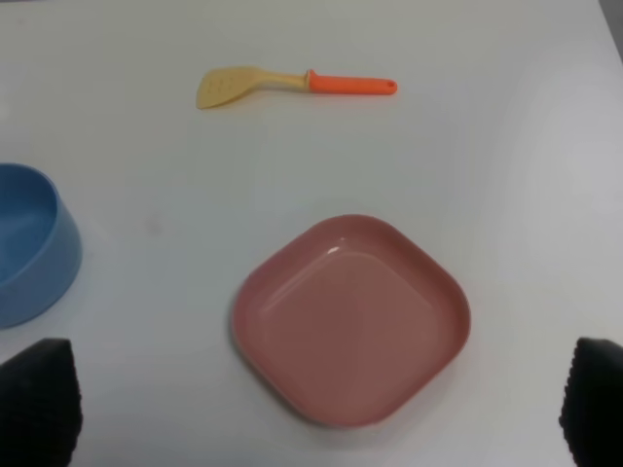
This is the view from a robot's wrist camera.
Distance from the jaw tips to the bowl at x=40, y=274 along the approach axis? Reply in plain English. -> Counting only the direction the gripper points, the bowl at x=40, y=274 is ahead of the jaw tips by 25.3cm.
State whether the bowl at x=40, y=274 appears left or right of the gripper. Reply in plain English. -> To grasp the bowl at x=40, y=274, the jaws have to slide left.
